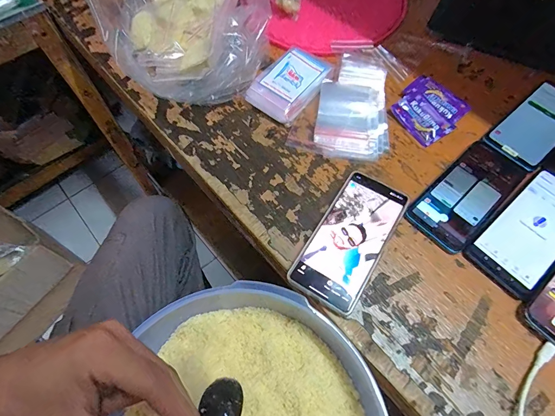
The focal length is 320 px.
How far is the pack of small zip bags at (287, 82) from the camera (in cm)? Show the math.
Endpoints: (309, 54), (264, 113)
Physical size ~ 10.9 cm
Size in the image = sqrt((309 - 264)**2 + (113 - 54)**2) = 74 px
Depth = focal length * physical size / size in the image = 320 * 10.9 / 74 = 47.1 cm
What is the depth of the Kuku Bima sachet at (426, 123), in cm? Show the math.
Endpoints: (400, 99), (440, 138)
Physical size ~ 8.0 cm
Size in the image = sqrt((440 - 400)**2 + (138 - 99)**2) = 56 px
Depth = focal length * physical size / size in the image = 320 * 8.0 / 56 = 45.7 cm
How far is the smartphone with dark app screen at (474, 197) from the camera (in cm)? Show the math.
Endpoints: (501, 153), (427, 237)
Physical size ~ 13.9 cm
Size in the image = sqrt((501 - 427)**2 + (237 - 153)**2) = 112 px
Depth = focal length * physical size / size in the image = 320 * 13.9 / 112 = 39.7 cm
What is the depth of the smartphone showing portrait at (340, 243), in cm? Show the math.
Endpoints: (379, 181), (317, 299)
Physical size ~ 15.6 cm
Size in the image = sqrt((379 - 317)**2 + (299 - 181)**2) = 133 px
Depth = focal length * physical size / size in the image = 320 * 15.6 / 133 = 37.5 cm
